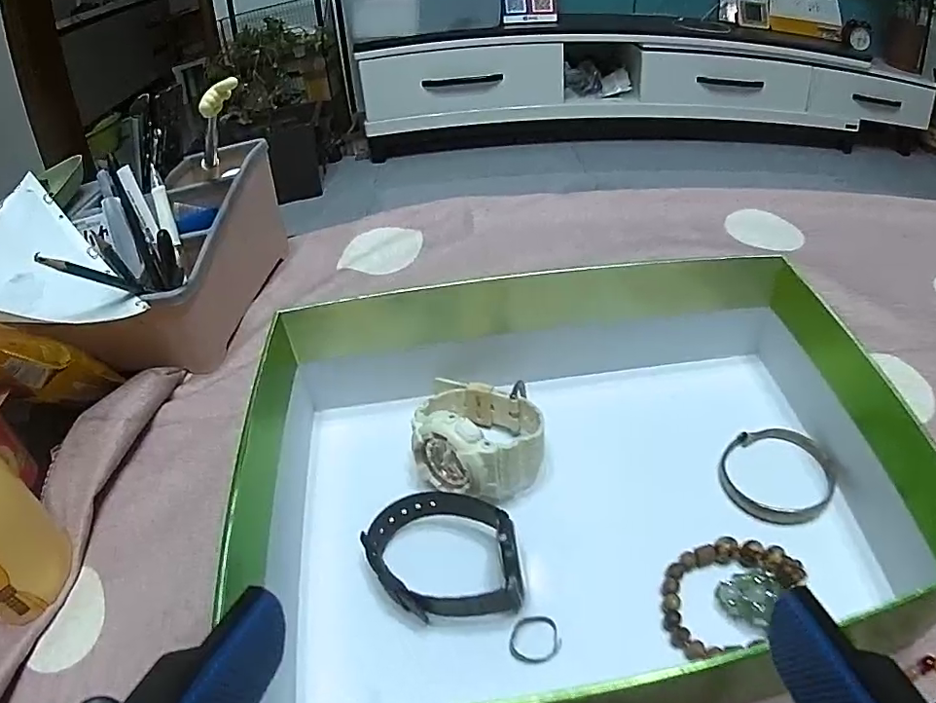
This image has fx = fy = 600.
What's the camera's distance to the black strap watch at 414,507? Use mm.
Roughly 267 mm.
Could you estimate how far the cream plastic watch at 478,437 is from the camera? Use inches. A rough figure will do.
The depth is 10 in.
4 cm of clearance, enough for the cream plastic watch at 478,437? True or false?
false
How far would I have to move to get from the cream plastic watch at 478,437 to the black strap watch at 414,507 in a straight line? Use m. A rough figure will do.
Close to 0.04 m.
